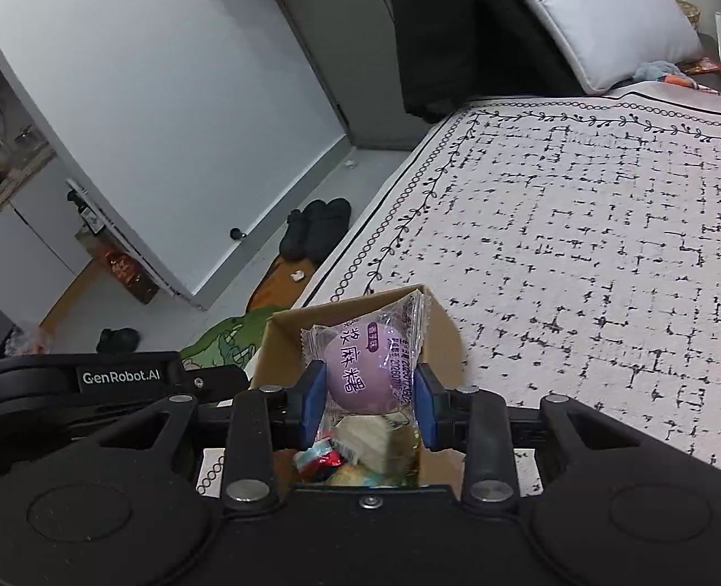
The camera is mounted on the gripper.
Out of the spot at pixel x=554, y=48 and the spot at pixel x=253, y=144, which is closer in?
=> Closer: the spot at pixel x=554, y=48
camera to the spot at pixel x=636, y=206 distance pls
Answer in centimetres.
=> 36.7 cm.
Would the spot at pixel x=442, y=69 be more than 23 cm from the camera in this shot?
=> yes
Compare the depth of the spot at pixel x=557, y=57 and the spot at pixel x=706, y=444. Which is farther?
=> The spot at pixel x=557, y=57.
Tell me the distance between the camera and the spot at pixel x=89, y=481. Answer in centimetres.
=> Estimated at 5.2 cm.
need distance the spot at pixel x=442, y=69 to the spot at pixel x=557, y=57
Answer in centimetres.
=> roughly 18.2 cm
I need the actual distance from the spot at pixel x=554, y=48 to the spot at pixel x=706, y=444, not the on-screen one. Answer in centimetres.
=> The distance is about 55.1 cm.
